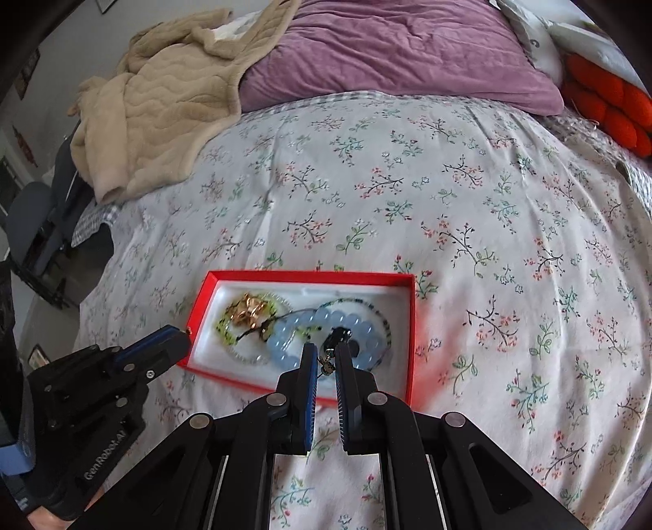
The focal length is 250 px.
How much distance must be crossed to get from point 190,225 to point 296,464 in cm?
34.7

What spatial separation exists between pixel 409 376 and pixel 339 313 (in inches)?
2.71

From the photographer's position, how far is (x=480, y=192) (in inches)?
9.77

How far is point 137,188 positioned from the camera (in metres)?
0.44

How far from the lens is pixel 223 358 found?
0.621 feet

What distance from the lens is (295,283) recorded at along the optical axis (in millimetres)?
204

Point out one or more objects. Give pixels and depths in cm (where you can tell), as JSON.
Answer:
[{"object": "beige blanket", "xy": [163, 102], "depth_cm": 44.8}, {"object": "small silver earring", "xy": [326, 367]}, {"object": "chair", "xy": [33, 220]}, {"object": "red box", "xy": [410, 326], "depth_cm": 15.8}, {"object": "pale blue bead bracelet", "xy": [281, 347]}, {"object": "green bead bracelet", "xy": [222, 326]}]

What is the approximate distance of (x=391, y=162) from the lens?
0.29m

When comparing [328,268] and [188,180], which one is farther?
[188,180]

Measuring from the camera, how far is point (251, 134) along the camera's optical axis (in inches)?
14.74

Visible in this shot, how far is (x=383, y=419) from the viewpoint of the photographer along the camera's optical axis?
70 millimetres

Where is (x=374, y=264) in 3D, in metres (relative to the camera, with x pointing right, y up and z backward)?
(0.047, 0.022, -0.243)

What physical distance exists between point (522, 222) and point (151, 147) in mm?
785

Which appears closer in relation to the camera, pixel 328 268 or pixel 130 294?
pixel 328 268

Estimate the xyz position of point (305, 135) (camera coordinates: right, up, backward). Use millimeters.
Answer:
(-32, 227, -329)

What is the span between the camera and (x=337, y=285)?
19.5 cm

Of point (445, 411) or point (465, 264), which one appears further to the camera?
point (465, 264)

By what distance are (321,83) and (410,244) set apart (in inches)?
17.66
